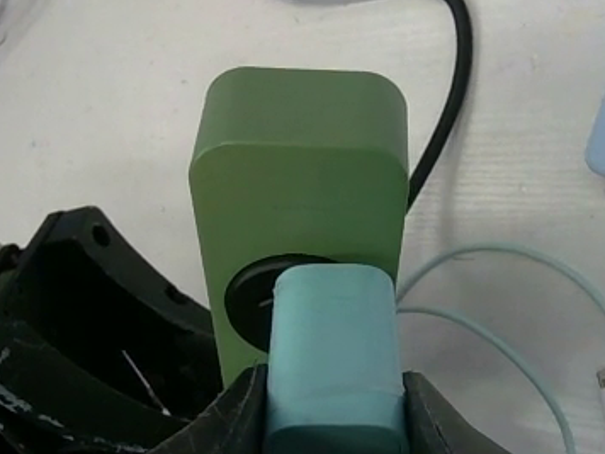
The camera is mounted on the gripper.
Q1. How far is the surface at column 298, row 179 from me, looking through this camera? A rough figure will do. Tell me briefly.
A1. Maybe 0.14 meters.

Q2. how much behind the surface at column 306, row 92 is the surface at column 466, row 272
A rough figure will do. Tell me briefly.
A2. by 0.15 meters

Q3. Find how much deeper the surface at column 187, row 17 is than the surface at column 337, row 453 in this image. A rough figure will do. Tell me briefly.
A3. Estimated 0.29 meters.

Q4. How much distance separates the camera from the surface at column 204, row 357? A rough figure will do. Tell me briefly.
A4. Maybe 0.23 meters.

